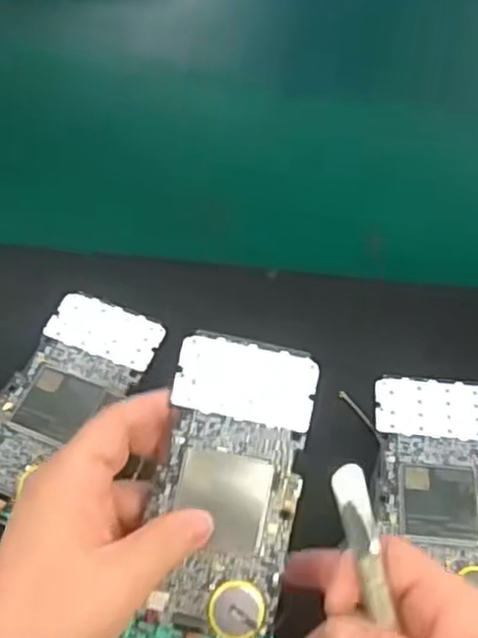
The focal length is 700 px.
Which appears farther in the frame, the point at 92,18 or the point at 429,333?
the point at 92,18

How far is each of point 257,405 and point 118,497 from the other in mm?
76

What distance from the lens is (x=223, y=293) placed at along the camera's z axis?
44.1 cm

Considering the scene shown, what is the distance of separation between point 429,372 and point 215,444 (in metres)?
0.153

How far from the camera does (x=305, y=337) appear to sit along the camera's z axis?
0.427 m

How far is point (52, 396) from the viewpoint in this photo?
1.285 ft

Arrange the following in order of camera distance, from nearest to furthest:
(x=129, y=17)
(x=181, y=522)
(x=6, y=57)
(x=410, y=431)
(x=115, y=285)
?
(x=181, y=522)
(x=410, y=431)
(x=115, y=285)
(x=6, y=57)
(x=129, y=17)

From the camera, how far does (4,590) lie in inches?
10.52

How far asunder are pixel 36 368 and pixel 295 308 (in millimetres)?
157

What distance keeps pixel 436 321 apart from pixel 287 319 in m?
0.090

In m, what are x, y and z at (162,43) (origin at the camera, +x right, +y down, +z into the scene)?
(-0.074, -0.267, 0.679)

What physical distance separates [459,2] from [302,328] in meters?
0.438

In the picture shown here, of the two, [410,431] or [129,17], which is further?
[129,17]

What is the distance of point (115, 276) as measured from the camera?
0.441 m

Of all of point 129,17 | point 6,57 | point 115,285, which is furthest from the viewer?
point 129,17

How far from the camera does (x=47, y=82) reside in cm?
62.2

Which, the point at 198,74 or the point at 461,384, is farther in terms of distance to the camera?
the point at 198,74

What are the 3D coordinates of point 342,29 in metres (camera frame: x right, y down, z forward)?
(0.105, -0.293, 0.705)

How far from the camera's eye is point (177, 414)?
32.9cm

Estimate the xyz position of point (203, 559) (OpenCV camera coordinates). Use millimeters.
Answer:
(-16, 107, 317)

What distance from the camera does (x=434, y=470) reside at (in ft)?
1.250

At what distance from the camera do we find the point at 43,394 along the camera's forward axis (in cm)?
39.1

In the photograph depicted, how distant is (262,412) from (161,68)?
462 mm
